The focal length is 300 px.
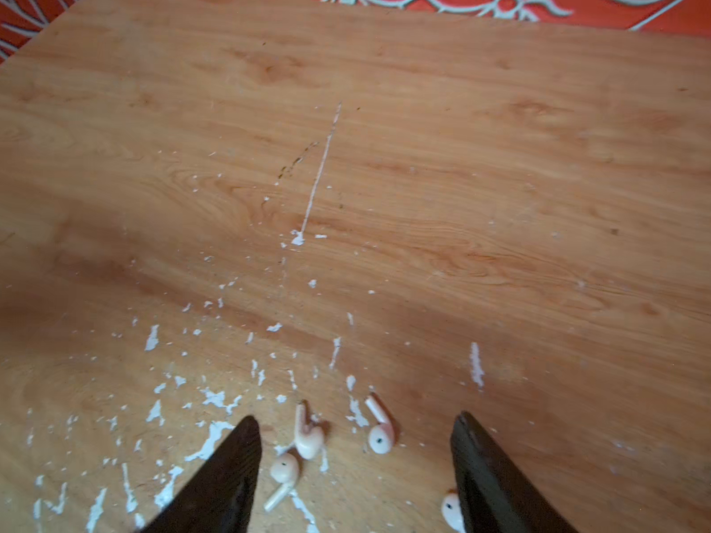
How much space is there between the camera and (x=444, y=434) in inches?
7.92

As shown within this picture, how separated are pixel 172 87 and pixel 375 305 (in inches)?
15.13

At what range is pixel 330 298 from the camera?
0.248 metres

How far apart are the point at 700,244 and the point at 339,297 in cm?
29.2

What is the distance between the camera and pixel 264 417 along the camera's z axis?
0.217 m

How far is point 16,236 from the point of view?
0.308 meters

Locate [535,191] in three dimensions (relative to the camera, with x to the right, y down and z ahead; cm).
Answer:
(16.5, -6.5, 27.0)

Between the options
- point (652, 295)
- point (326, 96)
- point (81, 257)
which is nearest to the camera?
point (652, 295)

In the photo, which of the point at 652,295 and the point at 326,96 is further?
the point at 326,96

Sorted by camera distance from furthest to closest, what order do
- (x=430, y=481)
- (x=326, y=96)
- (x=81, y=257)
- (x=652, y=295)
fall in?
(x=326, y=96), (x=81, y=257), (x=652, y=295), (x=430, y=481)

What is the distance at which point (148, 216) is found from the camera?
11.91 inches

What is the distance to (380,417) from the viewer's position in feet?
0.671

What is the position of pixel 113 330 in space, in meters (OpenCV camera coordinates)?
(-0.204, 0.050, 0.255)

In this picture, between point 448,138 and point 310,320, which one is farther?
point 448,138

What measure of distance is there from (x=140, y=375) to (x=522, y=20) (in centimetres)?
55.5

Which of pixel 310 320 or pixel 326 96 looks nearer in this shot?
pixel 310 320

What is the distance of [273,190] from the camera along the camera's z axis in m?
0.300

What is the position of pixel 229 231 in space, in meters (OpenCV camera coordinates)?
(-0.120, -0.032, 0.285)

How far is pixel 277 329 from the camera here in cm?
24.2

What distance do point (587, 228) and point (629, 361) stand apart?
0.102 m

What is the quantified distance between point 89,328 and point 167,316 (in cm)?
6.9

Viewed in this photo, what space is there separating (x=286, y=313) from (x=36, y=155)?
14.88 inches

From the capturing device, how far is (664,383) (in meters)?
0.201
